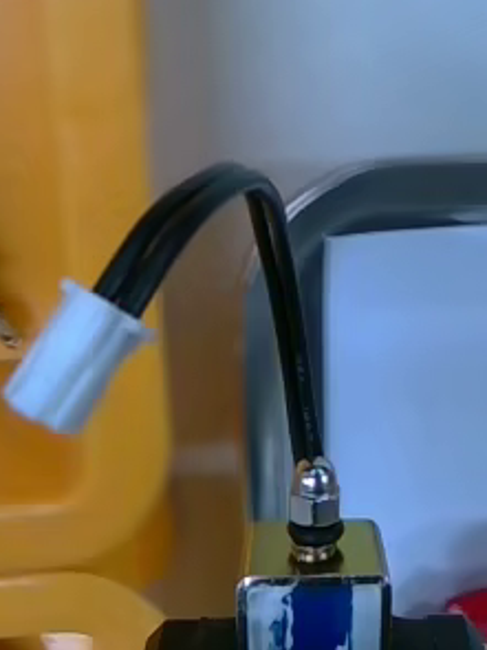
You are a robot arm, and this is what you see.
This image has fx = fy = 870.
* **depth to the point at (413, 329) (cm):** 24.4
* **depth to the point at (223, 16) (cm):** 21.4
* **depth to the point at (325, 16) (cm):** 21.4
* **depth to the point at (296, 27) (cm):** 21.5
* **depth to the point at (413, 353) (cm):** 24.6
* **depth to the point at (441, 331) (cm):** 24.4
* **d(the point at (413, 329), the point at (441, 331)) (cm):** 0.8
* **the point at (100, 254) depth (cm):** 16.5
